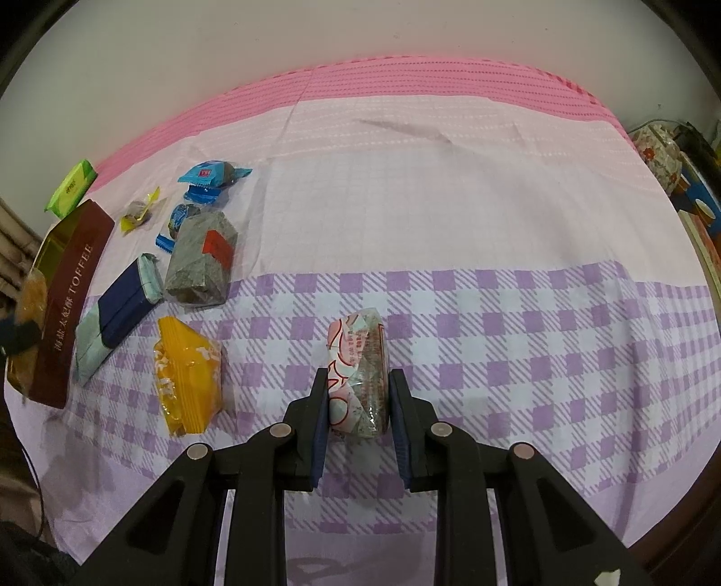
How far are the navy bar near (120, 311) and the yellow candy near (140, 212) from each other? 11.6 cm
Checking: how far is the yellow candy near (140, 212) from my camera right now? 20.4 cm
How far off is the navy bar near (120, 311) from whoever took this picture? 15.6 cm
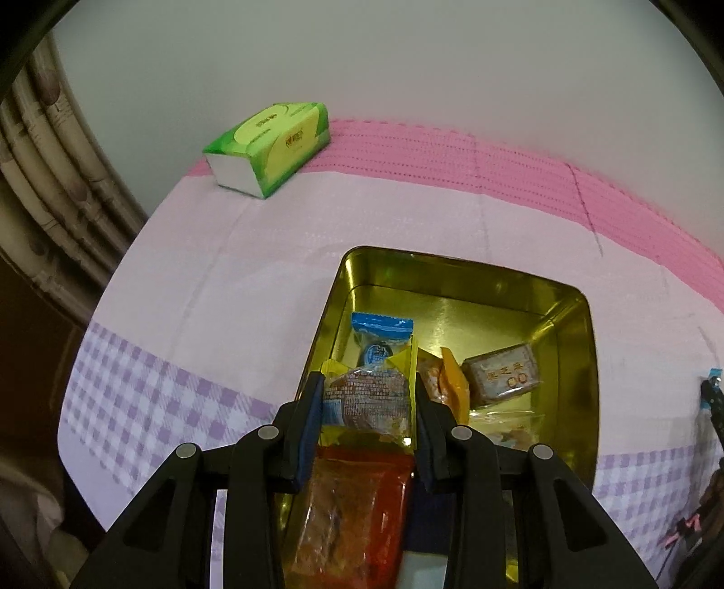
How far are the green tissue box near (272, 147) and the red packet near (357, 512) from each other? 33.1 cm
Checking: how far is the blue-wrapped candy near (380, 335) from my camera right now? 18.8 cm
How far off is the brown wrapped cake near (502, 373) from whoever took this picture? 16.2 cm
